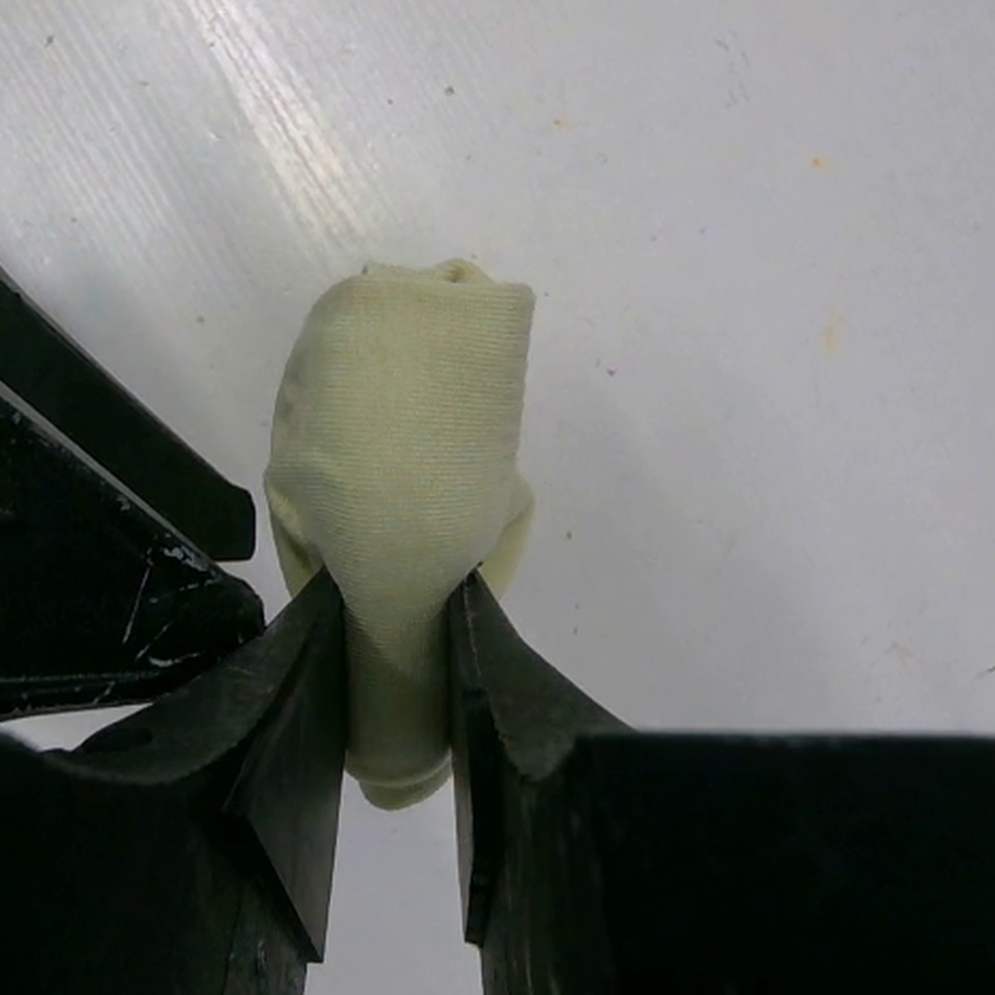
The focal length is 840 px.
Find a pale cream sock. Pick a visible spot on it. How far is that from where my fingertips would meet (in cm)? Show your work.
Where the fingertips would meet: pixel (400, 583), depth ≈ 14.9 cm
Pale cream sock: pixel (397, 488), depth ≈ 11.5 cm
Ahead = object depth − fingertip depth = 11.5 − 14.9 = -3.4 cm
Right of the fingertips ≈ 0.1 cm
Down from the fingertips ≈ -1.7 cm
Straight-line distance = √(ahead² + right² + down²) = √((-3.4)² + 0.1² + (-1.7)²) = 3.8 cm
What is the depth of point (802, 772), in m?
0.03
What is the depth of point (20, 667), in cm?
10.1
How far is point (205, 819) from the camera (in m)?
0.06
